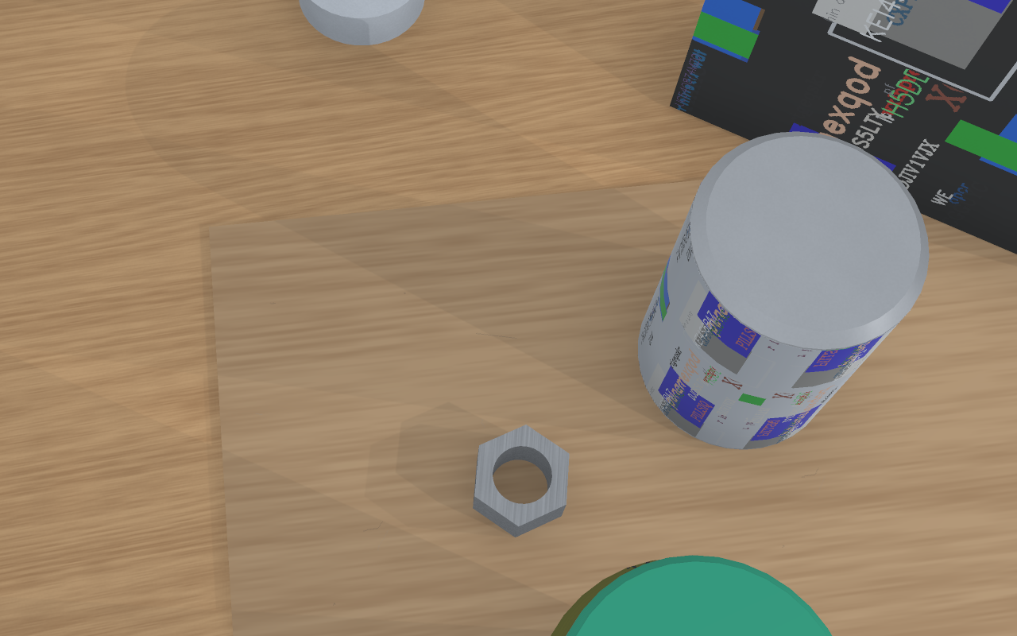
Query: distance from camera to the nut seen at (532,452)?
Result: 18.1 in.
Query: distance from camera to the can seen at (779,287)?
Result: 15.1 in.
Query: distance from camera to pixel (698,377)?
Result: 17.0 in.
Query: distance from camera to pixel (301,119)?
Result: 20.6 in.
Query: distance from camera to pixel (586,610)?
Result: 12.1 in.
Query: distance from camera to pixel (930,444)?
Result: 19.1 in.
